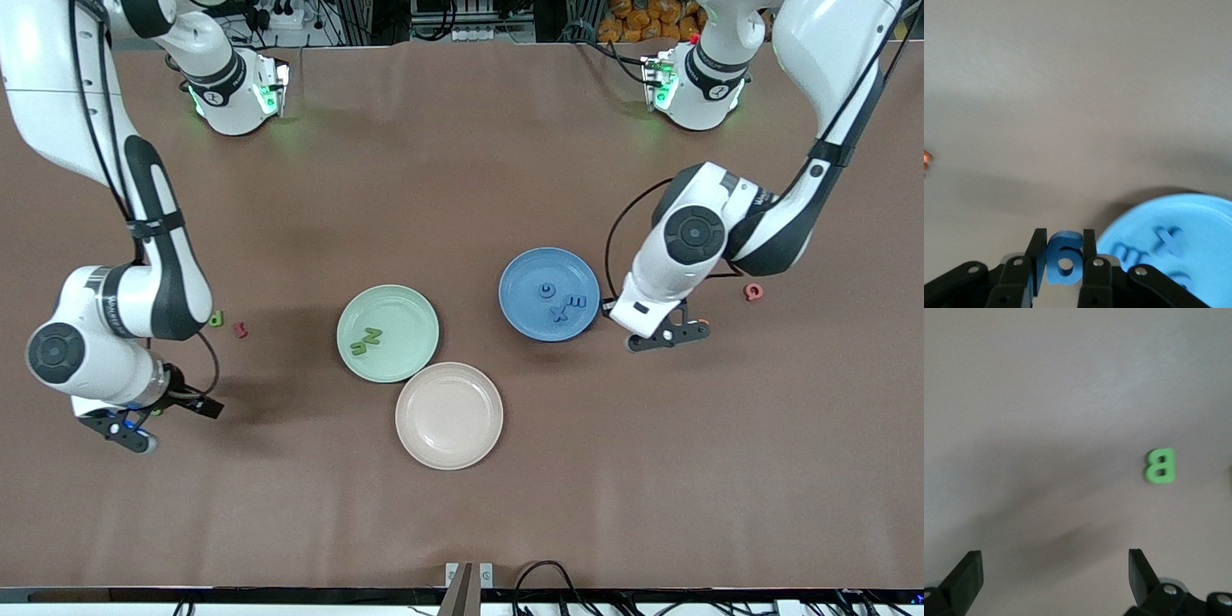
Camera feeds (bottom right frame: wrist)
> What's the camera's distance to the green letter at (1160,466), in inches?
About 8.7in.
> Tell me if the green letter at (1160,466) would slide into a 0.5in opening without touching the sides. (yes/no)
no
